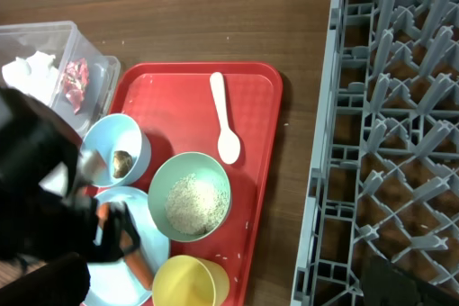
Distance from the fingertips to the spoon: 34 cm.
